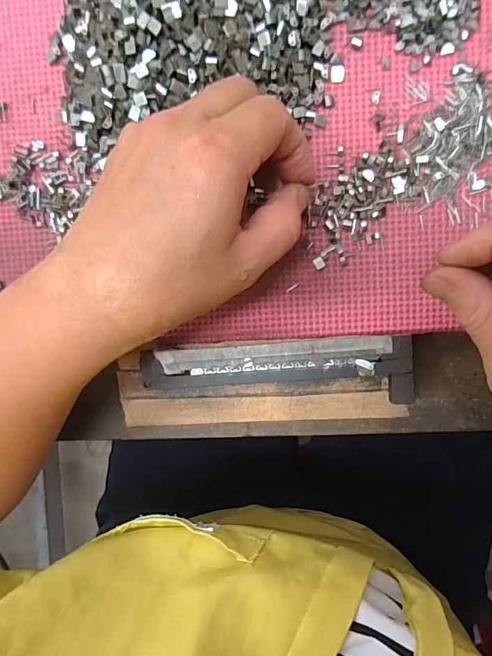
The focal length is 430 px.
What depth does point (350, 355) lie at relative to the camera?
229 millimetres

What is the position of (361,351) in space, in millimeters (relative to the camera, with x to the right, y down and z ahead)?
(63, 14, 229)

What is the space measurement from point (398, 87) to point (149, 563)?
0.286 meters

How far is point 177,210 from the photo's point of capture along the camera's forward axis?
0.555ft

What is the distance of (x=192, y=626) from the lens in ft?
0.618

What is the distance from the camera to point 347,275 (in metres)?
0.247

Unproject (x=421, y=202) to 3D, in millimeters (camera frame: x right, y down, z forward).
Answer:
(98, -68, 240)

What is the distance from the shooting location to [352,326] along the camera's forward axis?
0.247m

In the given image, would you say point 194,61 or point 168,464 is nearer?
point 194,61

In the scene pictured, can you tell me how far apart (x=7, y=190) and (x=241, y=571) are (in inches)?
9.82

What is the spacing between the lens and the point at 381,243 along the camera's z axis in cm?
24.4

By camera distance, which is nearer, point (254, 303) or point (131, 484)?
point (254, 303)

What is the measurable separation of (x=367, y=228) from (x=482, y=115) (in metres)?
0.082

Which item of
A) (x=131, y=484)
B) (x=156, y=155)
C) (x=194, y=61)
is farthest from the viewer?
(x=131, y=484)

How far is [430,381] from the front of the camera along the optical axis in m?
0.253

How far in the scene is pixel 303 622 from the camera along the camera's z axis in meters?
0.192

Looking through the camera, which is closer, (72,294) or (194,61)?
(72,294)

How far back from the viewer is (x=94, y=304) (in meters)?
0.177

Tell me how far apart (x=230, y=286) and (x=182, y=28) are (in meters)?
0.133

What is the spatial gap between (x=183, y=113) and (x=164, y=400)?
0.536 ft

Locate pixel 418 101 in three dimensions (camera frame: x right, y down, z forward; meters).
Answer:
(0.095, -0.122, 0.243)

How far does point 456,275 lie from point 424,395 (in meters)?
0.100

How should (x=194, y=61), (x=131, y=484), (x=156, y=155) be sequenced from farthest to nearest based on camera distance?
(x=131, y=484)
(x=194, y=61)
(x=156, y=155)
